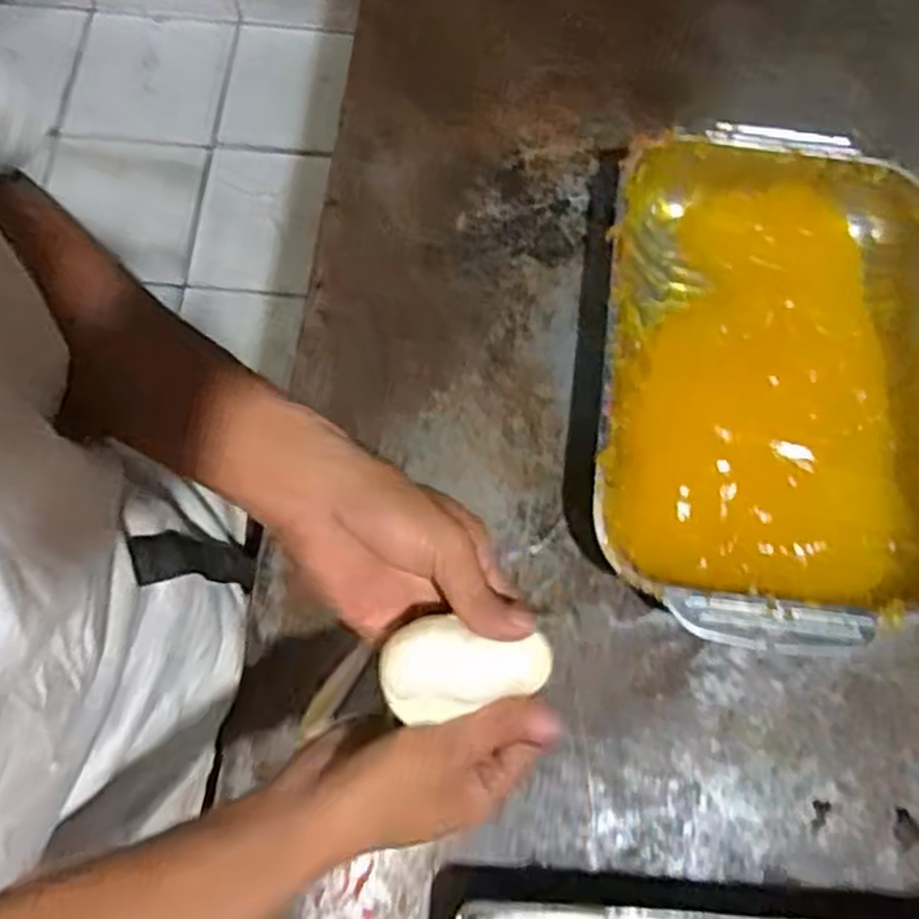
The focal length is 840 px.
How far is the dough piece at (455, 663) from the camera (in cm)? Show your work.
Opposite edges: (379, 688), (545, 636)
Actual span ≈ 8.6 cm
Span in the image = √((545 - 379)² + (688 - 636)²) = 174 px
Depth = focal length × actual span / span in the image = 840 × 8.6 / 174 = 41.5 cm
